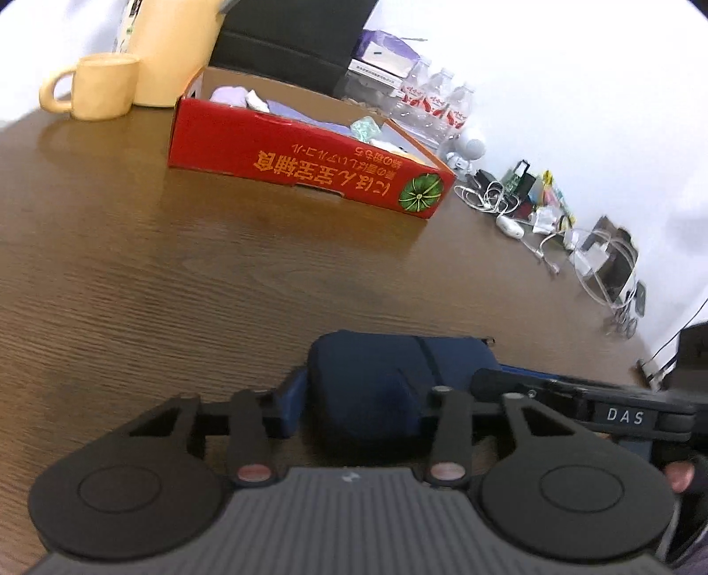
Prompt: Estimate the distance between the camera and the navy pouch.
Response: 0.155 m.

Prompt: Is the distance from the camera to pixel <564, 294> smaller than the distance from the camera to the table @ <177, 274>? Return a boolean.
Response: False

